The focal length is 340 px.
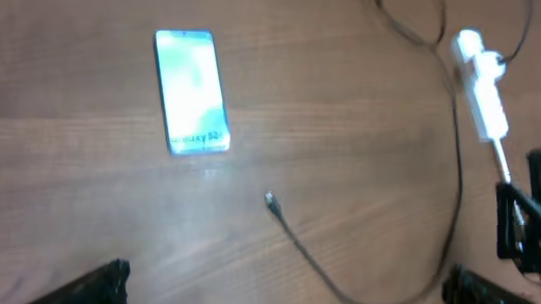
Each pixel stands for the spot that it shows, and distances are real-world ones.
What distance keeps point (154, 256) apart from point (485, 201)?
55.7 centimetres

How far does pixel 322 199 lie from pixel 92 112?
1.004 ft

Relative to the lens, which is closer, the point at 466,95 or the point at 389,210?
the point at 389,210

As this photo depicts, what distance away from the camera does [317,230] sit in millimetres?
457

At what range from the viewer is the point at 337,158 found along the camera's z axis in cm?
49.5

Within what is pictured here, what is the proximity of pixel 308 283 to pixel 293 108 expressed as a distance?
0.796ft

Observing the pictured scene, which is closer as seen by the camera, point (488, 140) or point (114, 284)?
point (114, 284)

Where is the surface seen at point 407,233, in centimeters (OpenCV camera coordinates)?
(21.4, 12.8, 50.9)

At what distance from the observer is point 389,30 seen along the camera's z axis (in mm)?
591

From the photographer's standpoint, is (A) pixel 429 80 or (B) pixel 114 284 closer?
(B) pixel 114 284

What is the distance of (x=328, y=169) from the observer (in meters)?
0.485

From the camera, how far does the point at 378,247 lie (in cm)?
48.5

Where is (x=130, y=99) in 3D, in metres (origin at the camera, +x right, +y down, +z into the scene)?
(-0.166, -0.063, 0.414)

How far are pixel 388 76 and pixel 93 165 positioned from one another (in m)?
0.459

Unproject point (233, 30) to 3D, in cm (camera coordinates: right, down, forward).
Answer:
(-5.2, -17.0, 48.3)

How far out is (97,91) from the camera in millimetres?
403

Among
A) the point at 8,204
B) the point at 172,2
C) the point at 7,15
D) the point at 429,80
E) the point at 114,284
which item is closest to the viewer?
the point at 114,284

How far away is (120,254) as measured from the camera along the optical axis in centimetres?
37.4

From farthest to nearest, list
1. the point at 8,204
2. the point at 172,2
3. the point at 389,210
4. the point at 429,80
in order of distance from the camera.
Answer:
the point at 429,80 → the point at 389,210 → the point at 172,2 → the point at 8,204

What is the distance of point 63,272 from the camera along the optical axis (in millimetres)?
354

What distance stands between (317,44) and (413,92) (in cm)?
19.5

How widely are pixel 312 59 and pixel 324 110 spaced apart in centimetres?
8.2

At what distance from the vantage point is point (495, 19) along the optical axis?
2.350 ft
